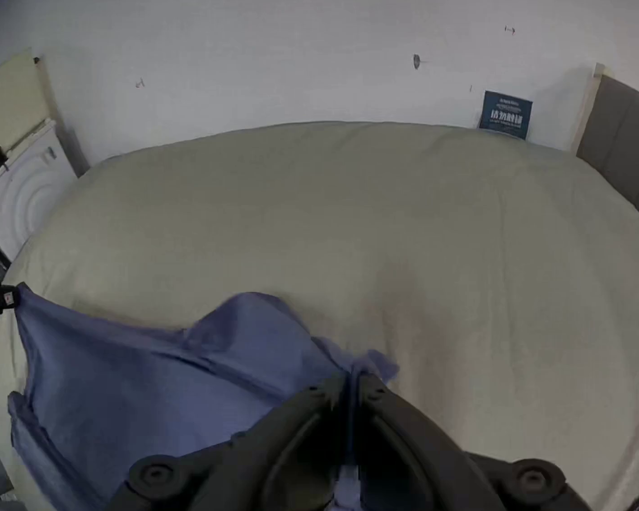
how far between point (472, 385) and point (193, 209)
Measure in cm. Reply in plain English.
The direct distance between point (472, 385) and point (193, 209) works out to 49.6 cm.
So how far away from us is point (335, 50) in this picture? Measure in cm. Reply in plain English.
From where the picture was taken, point (335, 50) is about 57.4 cm away.
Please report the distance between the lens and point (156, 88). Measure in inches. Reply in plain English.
Point (156, 88) has a depth from the camera of 27.4 in.
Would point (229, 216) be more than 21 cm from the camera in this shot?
yes
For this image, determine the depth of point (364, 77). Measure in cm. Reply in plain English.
The depth of point (364, 77) is 62.0 cm.
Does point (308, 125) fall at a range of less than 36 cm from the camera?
no
